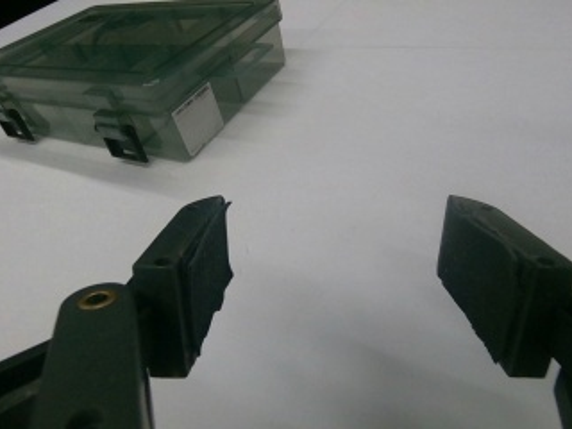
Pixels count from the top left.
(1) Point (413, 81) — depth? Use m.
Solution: 0.243 m, roughly.
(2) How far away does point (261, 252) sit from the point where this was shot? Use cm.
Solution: Estimated at 17.1 cm.
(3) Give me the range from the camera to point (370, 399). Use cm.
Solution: The depth is 12.0 cm.
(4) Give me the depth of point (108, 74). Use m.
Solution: Roughly 0.217 m.
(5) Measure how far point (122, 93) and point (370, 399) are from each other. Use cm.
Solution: Around 18.5 cm.
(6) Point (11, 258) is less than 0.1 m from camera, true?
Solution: No
